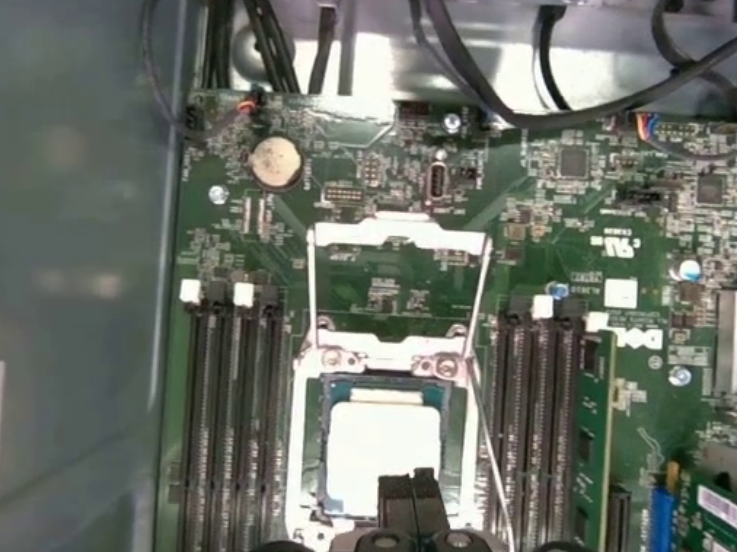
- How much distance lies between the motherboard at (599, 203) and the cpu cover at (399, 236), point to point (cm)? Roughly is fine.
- 8 centimeters
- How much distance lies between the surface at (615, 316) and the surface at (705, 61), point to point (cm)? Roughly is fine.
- 11 centimeters
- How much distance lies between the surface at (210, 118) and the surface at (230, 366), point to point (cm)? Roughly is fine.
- 10 centimeters
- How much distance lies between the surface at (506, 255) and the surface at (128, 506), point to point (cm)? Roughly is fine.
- 18 centimeters
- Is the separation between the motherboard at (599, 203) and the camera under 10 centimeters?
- no
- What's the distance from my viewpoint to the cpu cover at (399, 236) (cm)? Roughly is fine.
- 23 centimeters
